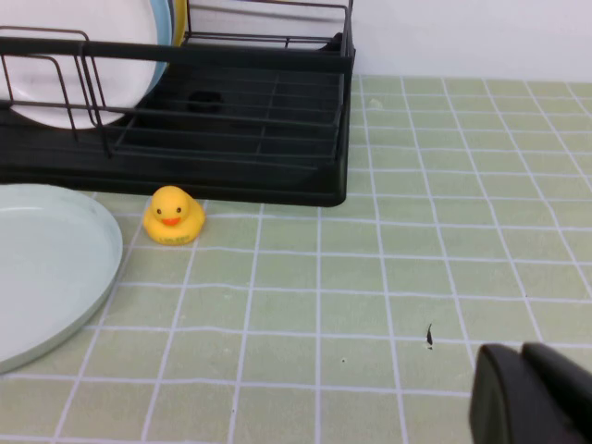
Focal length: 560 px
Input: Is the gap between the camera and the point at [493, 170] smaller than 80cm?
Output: Yep.
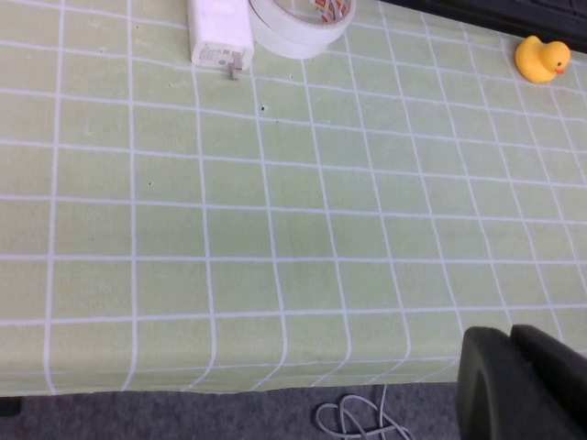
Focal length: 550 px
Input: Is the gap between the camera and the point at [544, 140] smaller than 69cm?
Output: Yep.
